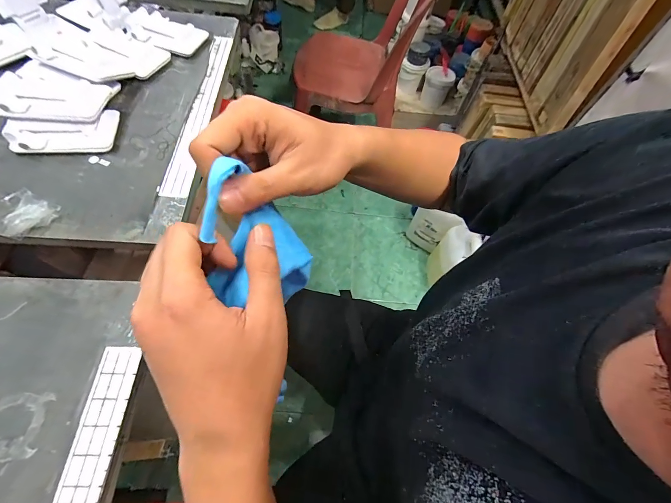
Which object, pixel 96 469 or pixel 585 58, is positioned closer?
pixel 96 469

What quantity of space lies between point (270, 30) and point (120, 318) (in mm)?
1953

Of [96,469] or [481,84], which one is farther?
[481,84]

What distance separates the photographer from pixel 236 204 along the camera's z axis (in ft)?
0.621

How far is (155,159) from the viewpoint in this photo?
38.6 cm

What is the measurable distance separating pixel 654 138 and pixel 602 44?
645mm

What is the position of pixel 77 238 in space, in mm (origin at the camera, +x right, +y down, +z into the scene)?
(-271, -14, 328)

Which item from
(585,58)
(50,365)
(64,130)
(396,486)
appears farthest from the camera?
(585,58)

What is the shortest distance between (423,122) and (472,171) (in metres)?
1.218

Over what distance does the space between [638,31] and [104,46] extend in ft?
2.991

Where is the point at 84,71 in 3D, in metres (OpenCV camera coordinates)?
(-0.325, -0.233, 0.405)

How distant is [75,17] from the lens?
1.596 ft

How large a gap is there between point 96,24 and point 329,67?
852 millimetres

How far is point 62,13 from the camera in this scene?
49.3 cm

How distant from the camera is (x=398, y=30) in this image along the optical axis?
1.372 meters

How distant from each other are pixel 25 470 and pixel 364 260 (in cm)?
109.7

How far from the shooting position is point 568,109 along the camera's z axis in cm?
71.7

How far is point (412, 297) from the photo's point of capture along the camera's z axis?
1195 mm

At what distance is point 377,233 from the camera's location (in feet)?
4.367

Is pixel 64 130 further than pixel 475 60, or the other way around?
pixel 475 60

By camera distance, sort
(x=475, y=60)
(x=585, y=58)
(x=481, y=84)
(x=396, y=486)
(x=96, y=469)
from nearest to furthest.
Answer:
(x=96, y=469), (x=396, y=486), (x=585, y=58), (x=481, y=84), (x=475, y=60)

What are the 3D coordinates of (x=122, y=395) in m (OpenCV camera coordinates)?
(-0.181, 0.123, 0.266)

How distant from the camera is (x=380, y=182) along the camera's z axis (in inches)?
12.77
